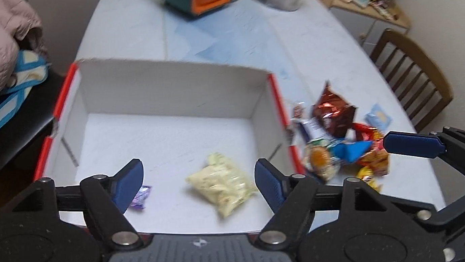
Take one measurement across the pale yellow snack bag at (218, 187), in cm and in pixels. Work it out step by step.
True size ≈ 5.9 cm
Edges: (206, 200), (239, 167)
Size in the image = √((239 - 206)² + (200 - 167)²) = 47 px
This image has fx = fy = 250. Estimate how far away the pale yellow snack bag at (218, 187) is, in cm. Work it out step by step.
Distance = focal length × true size / size in the image = 250 × 5.9 / 47 = 31.4 cm
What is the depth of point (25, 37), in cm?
80.7
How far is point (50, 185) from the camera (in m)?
0.085
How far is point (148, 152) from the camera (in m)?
0.352
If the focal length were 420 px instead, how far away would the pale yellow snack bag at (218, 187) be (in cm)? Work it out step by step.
Distance = focal length × true size / size in the image = 420 × 5.9 / 47 = 52.7 cm
